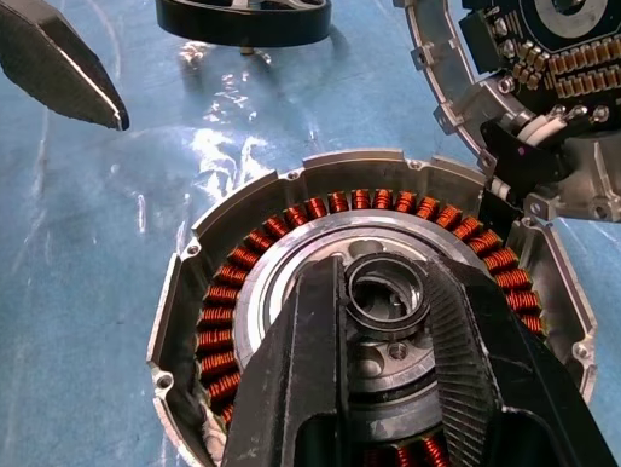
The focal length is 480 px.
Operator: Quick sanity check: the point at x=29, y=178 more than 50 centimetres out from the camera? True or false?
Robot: False
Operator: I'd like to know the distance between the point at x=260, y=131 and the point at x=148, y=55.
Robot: The distance is about 9.3 centimetres.
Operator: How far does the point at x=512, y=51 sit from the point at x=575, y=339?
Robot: It's about 6.2 centimetres.
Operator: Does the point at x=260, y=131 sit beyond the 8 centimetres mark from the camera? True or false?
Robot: True
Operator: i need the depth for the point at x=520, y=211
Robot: The point at x=520, y=211 sits about 11.3 centimetres away.
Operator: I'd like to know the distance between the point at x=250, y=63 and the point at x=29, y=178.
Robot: About 10.8 centimetres, straight-line.
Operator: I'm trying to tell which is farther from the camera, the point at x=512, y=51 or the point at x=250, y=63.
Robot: Probably the point at x=250, y=63.
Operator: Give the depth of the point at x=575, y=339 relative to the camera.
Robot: 9.2 centimetres or so.
